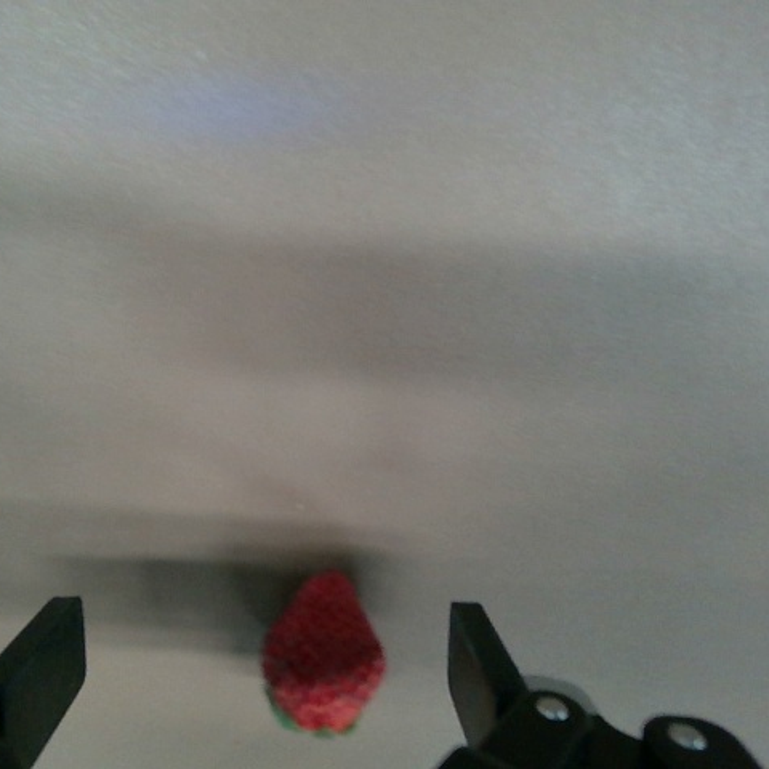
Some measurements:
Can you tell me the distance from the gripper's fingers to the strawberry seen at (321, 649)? 0.8 inches
